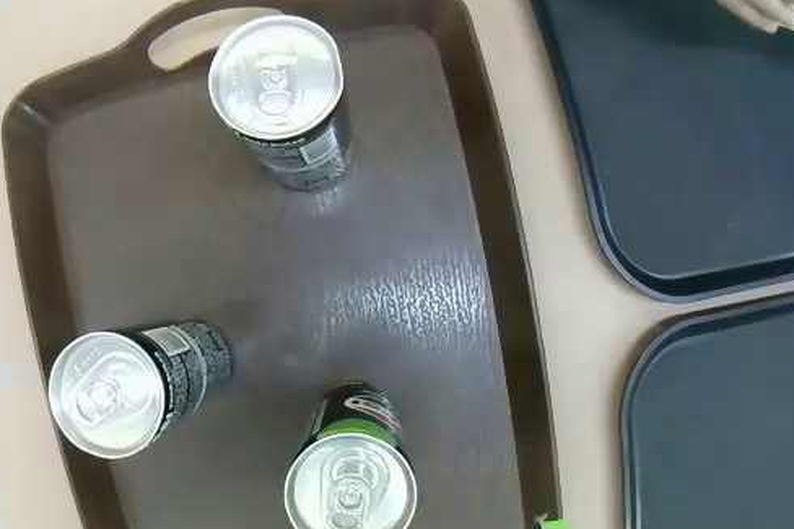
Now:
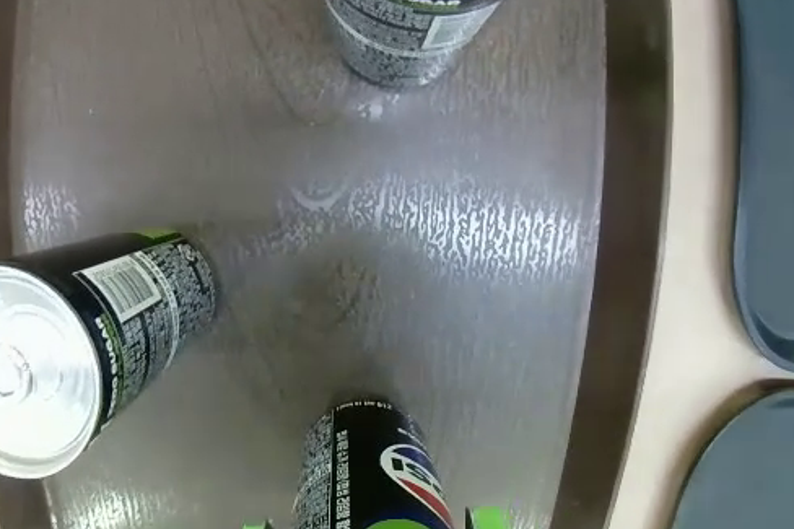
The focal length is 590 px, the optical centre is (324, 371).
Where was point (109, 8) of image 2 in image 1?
[117, 176]
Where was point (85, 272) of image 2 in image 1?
[144, 333]
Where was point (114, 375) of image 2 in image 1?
[170, 383]
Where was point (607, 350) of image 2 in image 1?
[514, 327]
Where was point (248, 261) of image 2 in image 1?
[246, 327]
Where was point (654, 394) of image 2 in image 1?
[569, 352]
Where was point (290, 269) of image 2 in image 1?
[276, 326]
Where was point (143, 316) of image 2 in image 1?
[182, 356]
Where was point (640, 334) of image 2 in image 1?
[529, 307]
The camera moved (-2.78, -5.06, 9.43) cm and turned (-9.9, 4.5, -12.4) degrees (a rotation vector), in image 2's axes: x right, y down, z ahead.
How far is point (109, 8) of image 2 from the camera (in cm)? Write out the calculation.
Same point in image 1: (117, 176)
Lens distortion: too large to triangulate
Depth by eye ~ 19.7 cm
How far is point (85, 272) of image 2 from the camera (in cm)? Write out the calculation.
Same point in image 1: (144, 333)
Lens distortion: too large to triangulate
Depth by eye ~ 13.3 cm
